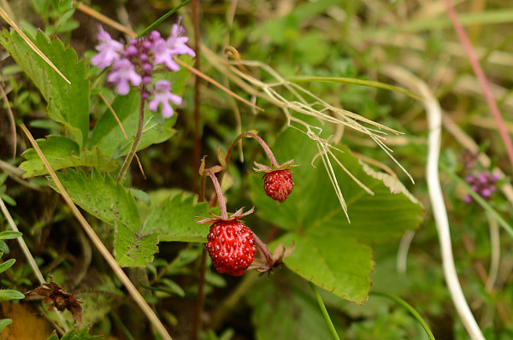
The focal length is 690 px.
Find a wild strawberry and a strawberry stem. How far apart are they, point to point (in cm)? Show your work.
Wild strawberry: pixel (230, 242), depth ≈ 13.4 cm
Strawberry stem: pixel (257, 140), depth ≈ 14.3 cm
Offset in the image plane ≈ 2.1 cm
Depth offset = 14.3 - 13.4 = 0.9 cm
Straight-line distance = √(offset in the image plane² + depth offset²) = √(2.1² + 0.9²) = 2.3 cm
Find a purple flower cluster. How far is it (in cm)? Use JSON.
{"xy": [144, 64], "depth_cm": 12.9}
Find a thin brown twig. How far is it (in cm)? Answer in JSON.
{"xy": [122, 131], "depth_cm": 15.0}
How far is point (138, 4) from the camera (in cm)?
21.3
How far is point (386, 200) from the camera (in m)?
0.171
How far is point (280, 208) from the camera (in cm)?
17.8
